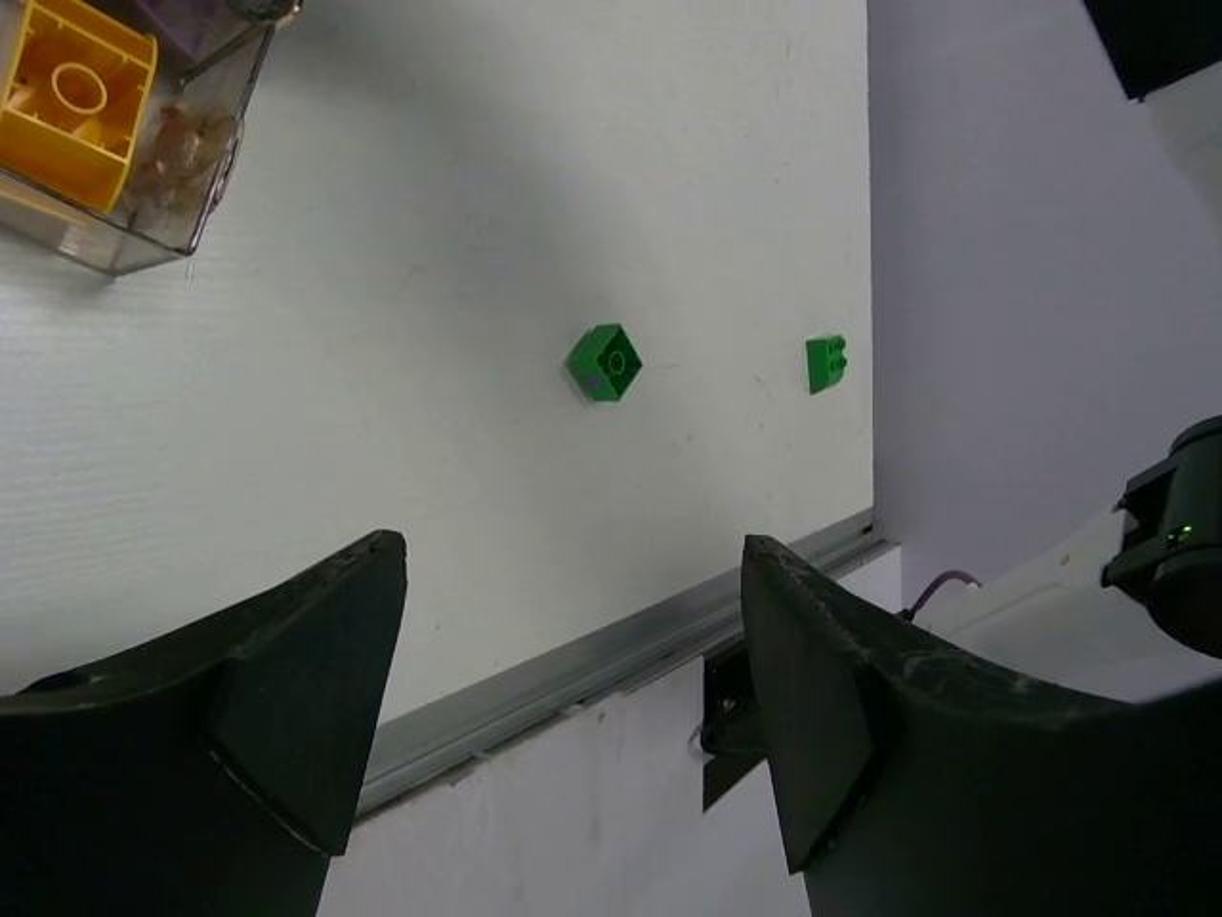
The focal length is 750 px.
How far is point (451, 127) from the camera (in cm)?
35.8
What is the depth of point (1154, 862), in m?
0.04
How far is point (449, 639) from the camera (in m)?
0.37
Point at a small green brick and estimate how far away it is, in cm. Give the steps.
Location: (604, 363)
Edge pixels: (587, 333), (621, 395)
Apparent size = sqrt((621 - 587)^2 + (395 - 333)^2) = 71 px
Real size: about 4.0 cm
Distance from the camera = focal length * real size / apparent size = 750 * 4.0 / 71 = 42.3 cm
